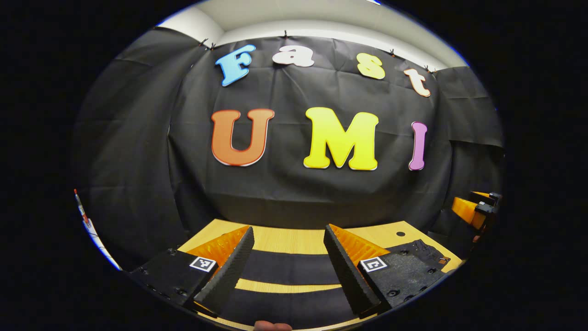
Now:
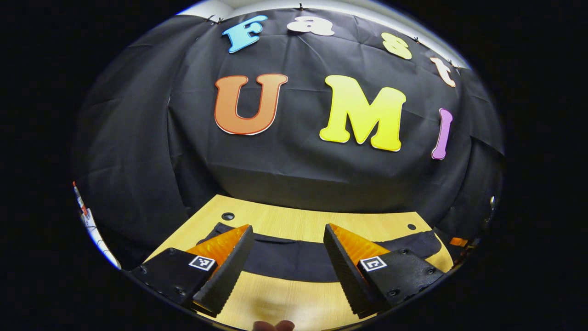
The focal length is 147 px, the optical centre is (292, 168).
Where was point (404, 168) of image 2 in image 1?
[383, 184]
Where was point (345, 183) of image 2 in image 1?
[332, 202]
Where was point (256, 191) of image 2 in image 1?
[249, 217]
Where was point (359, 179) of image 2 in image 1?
[343, 197]
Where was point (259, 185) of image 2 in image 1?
[252, 210]
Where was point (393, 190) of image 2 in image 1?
[377, 203]
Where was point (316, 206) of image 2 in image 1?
[308, 228]
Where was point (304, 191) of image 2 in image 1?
[295, 214]
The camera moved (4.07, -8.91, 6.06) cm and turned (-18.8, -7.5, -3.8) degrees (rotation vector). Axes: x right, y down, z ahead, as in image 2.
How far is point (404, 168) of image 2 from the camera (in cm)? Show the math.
In image 1: (383, 184)
Lens distortion: too large to triangulate
Estimated depth ≈ 51.0 cm
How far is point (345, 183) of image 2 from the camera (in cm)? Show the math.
In image 1: (332, 202)
Lens distortion: too large to triangulate
Estimated depth ≈ 56.8 cm
